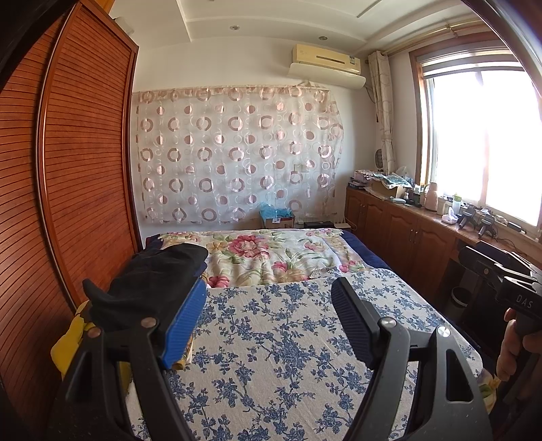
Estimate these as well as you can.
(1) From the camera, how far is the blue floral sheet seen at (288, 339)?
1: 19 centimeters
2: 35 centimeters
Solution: 2: 35 centimeters
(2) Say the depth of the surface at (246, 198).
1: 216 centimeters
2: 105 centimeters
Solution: 1: 216 centimeters
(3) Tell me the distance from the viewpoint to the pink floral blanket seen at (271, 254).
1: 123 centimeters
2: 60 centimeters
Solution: 1: 123 centimeters
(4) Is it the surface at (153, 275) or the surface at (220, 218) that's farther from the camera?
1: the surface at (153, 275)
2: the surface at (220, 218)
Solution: 2: the surface at (220, 218)
